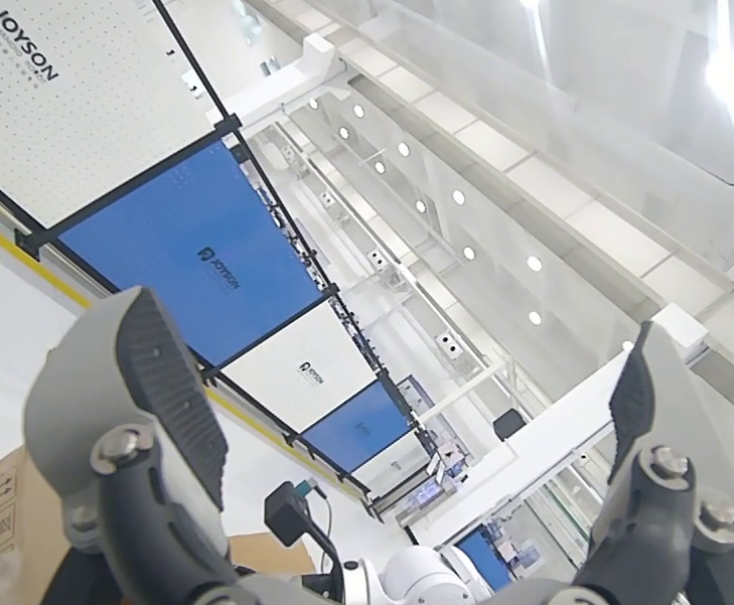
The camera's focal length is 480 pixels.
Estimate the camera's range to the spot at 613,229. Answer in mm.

9073 mm

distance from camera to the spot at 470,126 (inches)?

432.3 in

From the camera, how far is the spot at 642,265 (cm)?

852.6 cm

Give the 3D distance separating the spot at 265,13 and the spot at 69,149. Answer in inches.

501.7 in

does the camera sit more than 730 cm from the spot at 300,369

no

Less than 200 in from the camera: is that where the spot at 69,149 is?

yes

